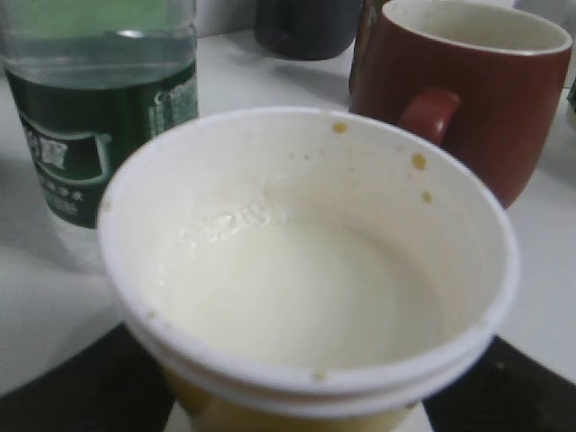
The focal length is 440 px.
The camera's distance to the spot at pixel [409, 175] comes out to 0.100 m.
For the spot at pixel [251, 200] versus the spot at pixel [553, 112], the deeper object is the spot at pixel [553, 112].
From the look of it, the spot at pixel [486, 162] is 0.178 m from the camera.
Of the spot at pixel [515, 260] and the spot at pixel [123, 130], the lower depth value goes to the spot at pixel [515, 260].
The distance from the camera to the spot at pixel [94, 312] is 0.155 m.
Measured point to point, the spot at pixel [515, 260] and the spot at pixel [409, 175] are 0.032 m apart.
